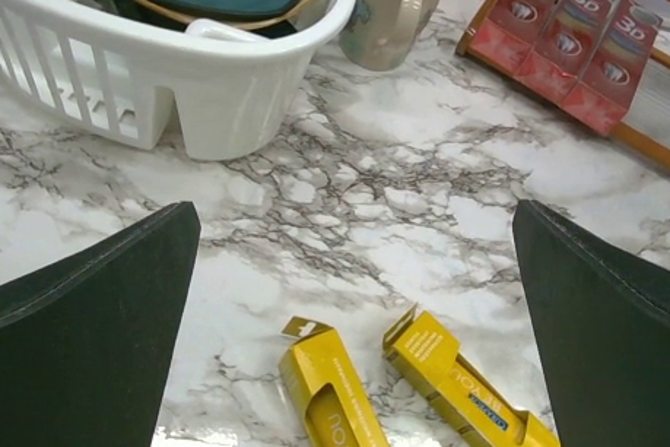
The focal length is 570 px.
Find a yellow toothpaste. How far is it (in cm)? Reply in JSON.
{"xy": [508, 437], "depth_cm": 37.0}
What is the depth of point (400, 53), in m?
0.568
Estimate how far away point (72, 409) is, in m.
0.087
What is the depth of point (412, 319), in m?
0.398
